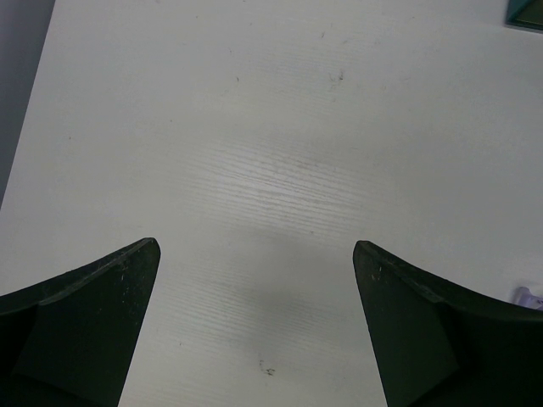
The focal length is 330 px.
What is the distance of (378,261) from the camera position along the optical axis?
11.8 centimetres

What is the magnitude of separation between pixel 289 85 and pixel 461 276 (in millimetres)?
232

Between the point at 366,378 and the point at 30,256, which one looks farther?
the point at 30,256

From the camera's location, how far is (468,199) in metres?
0.294

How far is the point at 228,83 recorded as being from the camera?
309mm

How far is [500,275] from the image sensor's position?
289 mm

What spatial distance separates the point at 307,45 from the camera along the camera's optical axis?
1.008 ft

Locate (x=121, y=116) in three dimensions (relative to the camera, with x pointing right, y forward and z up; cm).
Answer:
(-13.9, 31.3, 8.8)

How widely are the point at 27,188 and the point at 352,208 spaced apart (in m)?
0.308

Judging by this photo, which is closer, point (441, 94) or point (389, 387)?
point (389, 387)

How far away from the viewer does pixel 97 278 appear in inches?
3.85

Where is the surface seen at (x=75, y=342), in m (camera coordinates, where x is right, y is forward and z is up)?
(-0.051, 0.087, -0.035)

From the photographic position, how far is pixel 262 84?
12.11 inches

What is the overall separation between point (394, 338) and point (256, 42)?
290 mm

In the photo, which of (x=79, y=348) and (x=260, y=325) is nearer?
(x=79, y=348)

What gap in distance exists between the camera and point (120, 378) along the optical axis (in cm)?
11.4

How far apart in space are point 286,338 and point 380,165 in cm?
17.7
